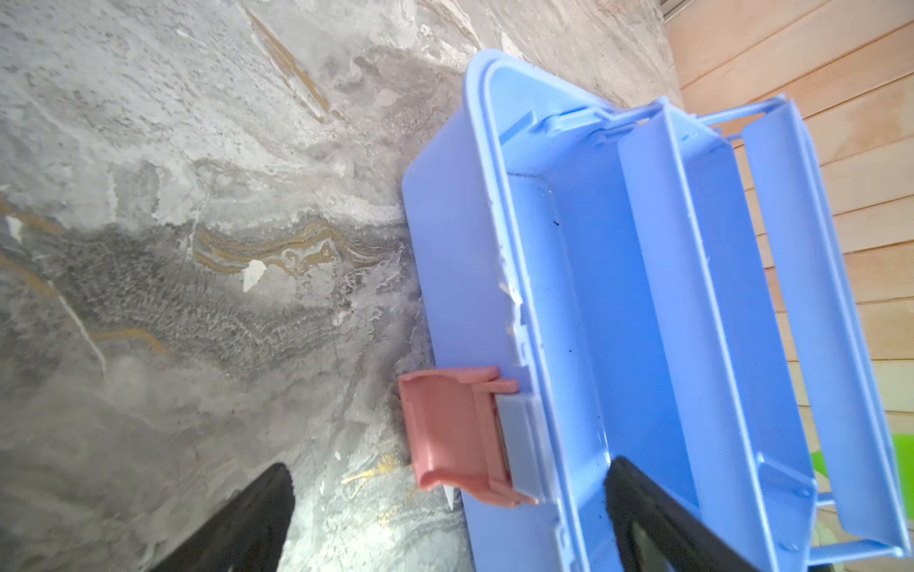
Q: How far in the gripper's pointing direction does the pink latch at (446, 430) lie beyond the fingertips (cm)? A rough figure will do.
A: Still 4 centimeters.
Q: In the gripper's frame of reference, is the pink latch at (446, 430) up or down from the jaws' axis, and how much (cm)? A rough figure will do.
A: Shift 2 centimeters down.
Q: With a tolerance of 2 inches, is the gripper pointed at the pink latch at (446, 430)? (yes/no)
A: Yes
